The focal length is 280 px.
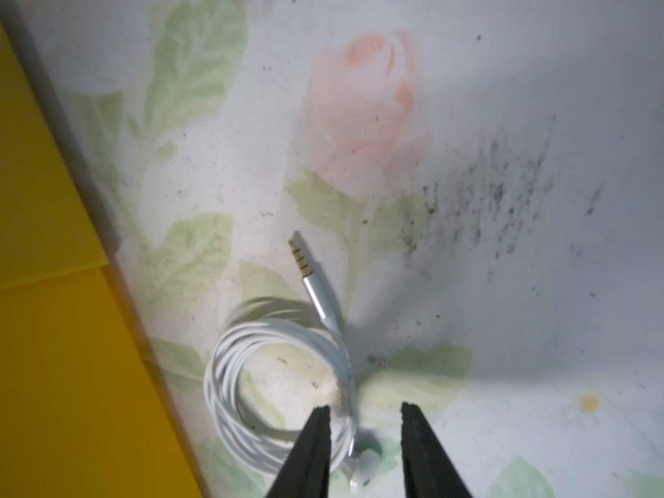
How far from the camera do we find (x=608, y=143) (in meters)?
0.08

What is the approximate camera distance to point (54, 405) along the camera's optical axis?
0.317 ft

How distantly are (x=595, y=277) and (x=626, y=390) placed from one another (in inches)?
1.68

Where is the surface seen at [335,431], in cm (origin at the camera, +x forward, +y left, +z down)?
(11.6, -0.2, 7.2)

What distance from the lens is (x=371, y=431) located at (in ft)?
0.38

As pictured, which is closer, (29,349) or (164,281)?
(29,349)

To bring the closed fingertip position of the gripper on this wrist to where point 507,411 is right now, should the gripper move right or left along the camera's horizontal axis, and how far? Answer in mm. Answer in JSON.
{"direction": "right", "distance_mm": 59}

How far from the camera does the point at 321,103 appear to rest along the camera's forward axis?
9.8 centimetres

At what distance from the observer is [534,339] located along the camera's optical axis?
94 millimetres

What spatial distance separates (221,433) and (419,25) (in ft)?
0.54

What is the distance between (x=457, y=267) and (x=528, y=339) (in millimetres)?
36

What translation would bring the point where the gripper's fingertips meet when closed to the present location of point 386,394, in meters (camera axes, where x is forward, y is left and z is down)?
(0.017, -0.013, 0.001)

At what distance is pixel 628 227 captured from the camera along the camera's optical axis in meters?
0.08

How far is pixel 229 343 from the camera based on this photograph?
11.7 centimetres

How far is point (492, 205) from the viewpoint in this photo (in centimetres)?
9.0

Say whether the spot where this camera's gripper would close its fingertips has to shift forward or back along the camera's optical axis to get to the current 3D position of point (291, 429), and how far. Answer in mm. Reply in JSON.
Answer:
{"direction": "forward", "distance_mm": 30}

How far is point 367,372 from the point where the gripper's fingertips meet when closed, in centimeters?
2.0

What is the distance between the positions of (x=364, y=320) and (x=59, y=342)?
0.342 ft

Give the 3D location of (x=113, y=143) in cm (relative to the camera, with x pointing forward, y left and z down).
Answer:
(11.7, 8.3, -3.7)

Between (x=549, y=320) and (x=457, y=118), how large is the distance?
73 mm

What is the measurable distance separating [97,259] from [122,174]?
3.2cm

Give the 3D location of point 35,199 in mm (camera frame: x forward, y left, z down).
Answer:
(103, 97, -15)

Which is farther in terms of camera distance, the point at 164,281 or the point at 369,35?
the point at 164,281

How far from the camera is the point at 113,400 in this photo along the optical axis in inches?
4.41
